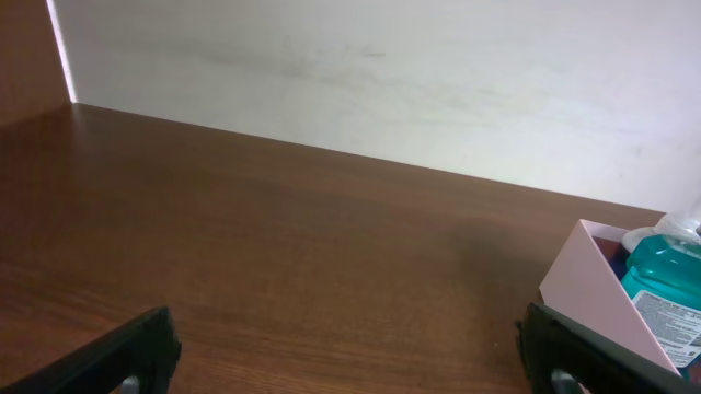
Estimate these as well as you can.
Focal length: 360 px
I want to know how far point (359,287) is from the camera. approximately 34.7 cm
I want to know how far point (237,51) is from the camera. approximately 57.0 cm
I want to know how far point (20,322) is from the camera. approximately 26.2 cm
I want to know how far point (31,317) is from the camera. approximately 26.6 cm
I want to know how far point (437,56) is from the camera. approximately 53.7 cm
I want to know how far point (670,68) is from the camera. approximately 50.9 cm
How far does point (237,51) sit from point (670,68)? approximately 65.0 cm
